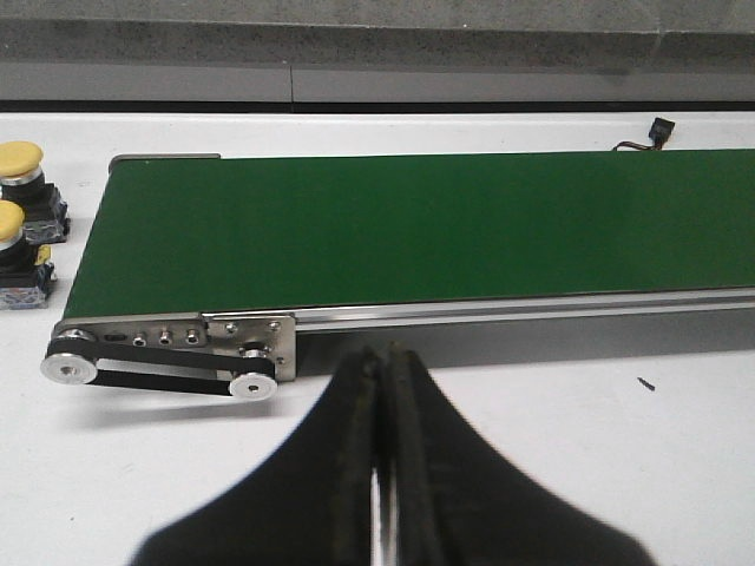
Prompt: Robot, how far are your fingertips from the yellow button seen at x=19, y=156? A rough figure will do. Spell it out.
Response: four hundred nine millimetres

